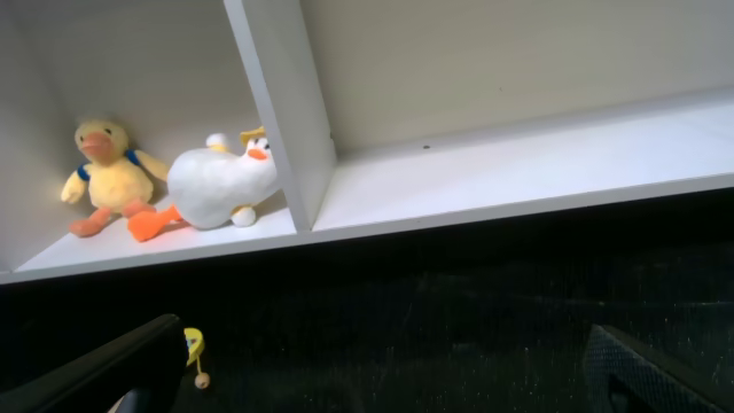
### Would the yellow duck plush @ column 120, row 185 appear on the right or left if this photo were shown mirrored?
right

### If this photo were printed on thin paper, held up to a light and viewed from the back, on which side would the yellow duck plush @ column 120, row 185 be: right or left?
right

